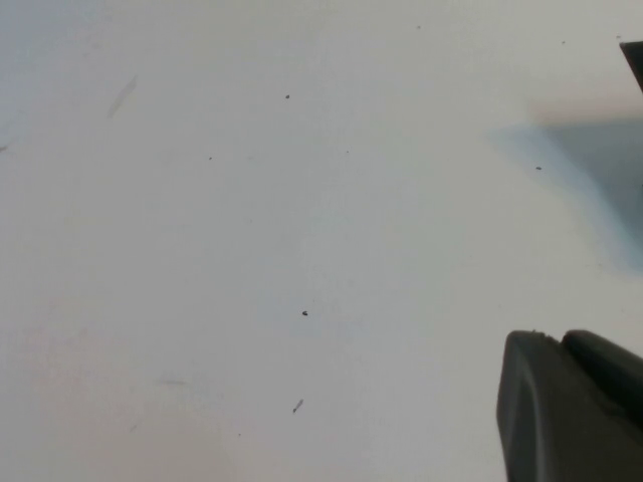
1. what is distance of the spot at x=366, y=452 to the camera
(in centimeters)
26.3
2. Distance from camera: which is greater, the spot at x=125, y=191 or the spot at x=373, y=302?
spot at x=125, y=191
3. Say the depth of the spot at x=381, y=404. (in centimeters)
27.8
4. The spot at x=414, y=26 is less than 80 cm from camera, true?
yes
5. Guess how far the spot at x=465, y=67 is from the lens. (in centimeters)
47.8
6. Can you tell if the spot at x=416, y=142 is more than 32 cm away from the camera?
yes
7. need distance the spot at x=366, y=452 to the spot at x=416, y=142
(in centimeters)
22.8
